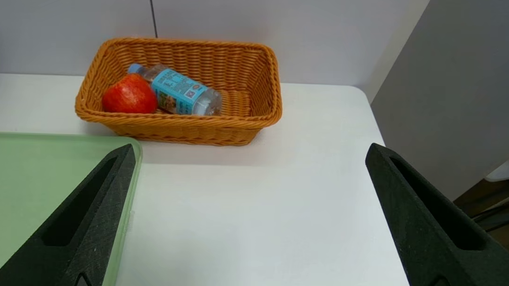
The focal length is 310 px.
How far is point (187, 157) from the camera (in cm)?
48.5
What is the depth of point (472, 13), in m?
0.565
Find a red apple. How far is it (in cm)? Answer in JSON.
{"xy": [129, 95], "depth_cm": 43.8}
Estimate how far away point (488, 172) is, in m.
0.757
